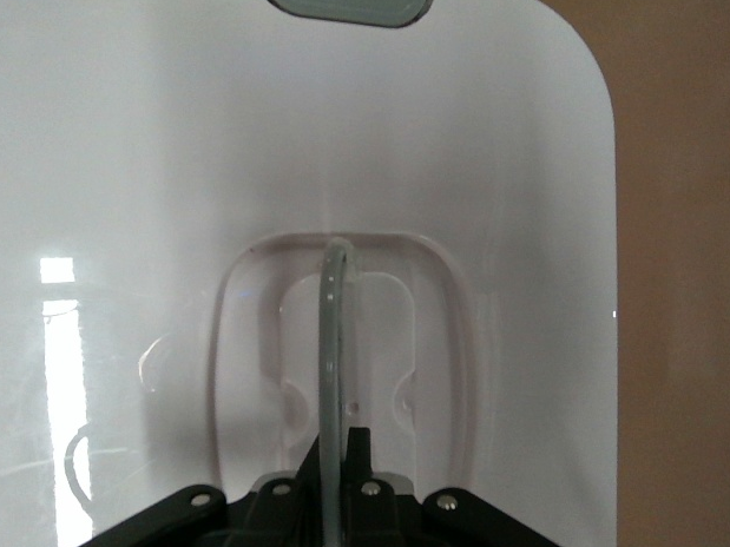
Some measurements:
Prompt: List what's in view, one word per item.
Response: lid, gripper, table

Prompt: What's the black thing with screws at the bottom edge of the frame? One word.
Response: gripper

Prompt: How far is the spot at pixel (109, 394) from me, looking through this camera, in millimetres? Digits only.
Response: 218

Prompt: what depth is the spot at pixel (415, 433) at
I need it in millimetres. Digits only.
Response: 253

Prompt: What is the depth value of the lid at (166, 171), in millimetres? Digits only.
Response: 226

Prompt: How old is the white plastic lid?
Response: Can't tell from a photo.

